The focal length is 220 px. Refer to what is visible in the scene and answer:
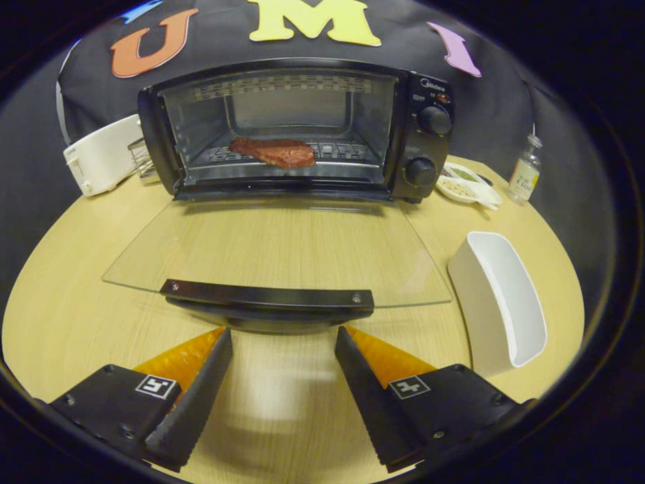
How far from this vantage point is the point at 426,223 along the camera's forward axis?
0.26m

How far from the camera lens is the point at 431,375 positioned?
72 mm

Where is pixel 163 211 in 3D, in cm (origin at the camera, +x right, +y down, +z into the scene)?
(-21.9, -5.1, 24.9)

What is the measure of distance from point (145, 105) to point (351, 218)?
29.3 cm

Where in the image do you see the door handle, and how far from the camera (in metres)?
[268, 297], 0.118 metres

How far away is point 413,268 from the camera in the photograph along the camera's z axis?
199 millimetres

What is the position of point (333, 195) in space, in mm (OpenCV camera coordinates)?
(14, -62, 253)

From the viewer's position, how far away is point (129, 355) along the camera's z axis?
9.5 centimetres

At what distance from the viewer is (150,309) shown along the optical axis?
0.14 metres

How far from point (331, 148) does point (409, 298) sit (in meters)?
0.27

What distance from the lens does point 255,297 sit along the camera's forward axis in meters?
0.12

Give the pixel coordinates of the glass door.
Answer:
[281, 249]

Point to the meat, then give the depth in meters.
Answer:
(274, 152), 0.217 meters

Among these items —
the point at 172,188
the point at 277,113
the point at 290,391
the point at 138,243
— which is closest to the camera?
the point at 290,391

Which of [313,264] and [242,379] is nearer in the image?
[242,379]

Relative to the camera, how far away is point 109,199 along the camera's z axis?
0.914ft

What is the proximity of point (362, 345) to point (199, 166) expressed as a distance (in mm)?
284

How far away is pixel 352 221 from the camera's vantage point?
0.825 feet

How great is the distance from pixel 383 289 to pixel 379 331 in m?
0.04

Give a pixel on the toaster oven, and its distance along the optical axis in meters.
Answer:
(425, 118), 0.172 meters

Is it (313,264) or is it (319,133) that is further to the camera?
(319,133)

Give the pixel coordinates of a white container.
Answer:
(498, 301)
